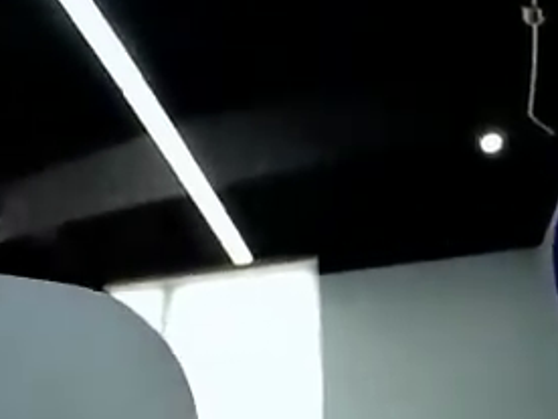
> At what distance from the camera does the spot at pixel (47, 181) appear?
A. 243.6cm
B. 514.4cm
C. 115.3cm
A
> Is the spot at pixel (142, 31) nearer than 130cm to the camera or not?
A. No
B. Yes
A
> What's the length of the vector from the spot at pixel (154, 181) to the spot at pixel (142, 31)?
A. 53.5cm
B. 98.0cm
B
